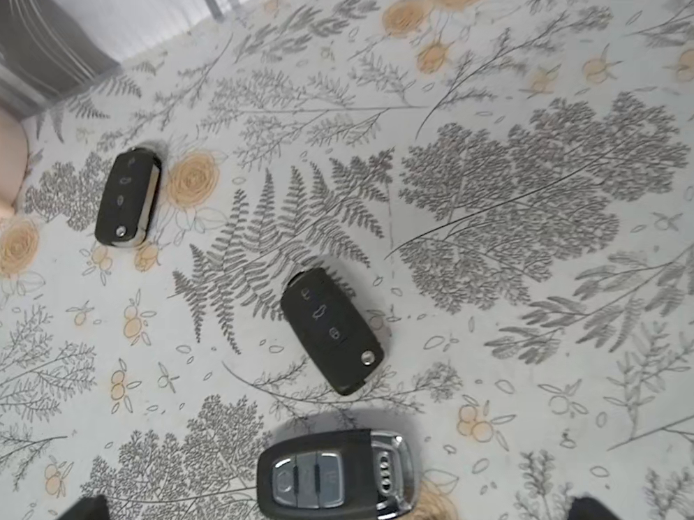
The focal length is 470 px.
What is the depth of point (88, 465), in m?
0.276
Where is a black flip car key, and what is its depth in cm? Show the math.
Location: (135, 173)
Endpoints: (116, 246), (139, 147)
Span in pixels = sqrt((139 - 116)**2 + (246 - 147)**2) = 102 px
Actual span ~ 6.7 cm
Depth = focal length * actual span / span in pixels = 470 * 6.7 / 102 = 30.9 cm
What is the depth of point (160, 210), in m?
0.322
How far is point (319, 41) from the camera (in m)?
0.329
